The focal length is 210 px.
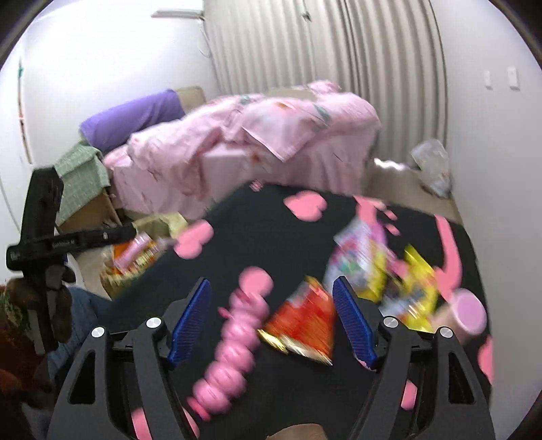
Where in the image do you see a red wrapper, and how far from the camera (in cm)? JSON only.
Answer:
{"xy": [301, 321], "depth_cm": 19.2}

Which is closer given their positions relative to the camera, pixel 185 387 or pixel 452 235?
pixel 185 387

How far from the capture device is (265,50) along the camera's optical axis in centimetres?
177.3

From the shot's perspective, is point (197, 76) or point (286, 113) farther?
point (197, 76)

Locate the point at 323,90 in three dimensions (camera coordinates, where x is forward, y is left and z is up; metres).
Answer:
(1.350, -0.405, 1.075)

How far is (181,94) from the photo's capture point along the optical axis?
192.6 cm

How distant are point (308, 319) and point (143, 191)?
119.9 centimetres

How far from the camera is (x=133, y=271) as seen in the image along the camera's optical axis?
14.46 inches

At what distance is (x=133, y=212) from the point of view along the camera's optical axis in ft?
4.485

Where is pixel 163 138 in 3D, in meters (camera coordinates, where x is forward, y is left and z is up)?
(0.620, 0.381, 0.316)

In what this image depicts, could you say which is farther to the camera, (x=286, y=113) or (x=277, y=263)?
(x=286, y=113)

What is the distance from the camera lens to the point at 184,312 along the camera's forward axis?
82mm

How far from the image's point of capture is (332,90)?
1357 millimetres

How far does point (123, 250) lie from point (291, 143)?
17.53 inches

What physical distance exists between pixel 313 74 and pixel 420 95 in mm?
1113

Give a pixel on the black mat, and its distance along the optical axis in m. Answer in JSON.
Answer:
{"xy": [271, 216], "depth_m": 0.380}

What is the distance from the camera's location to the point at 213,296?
251 mm

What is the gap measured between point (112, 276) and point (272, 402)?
1.166ft

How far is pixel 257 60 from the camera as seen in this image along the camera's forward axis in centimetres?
189.6
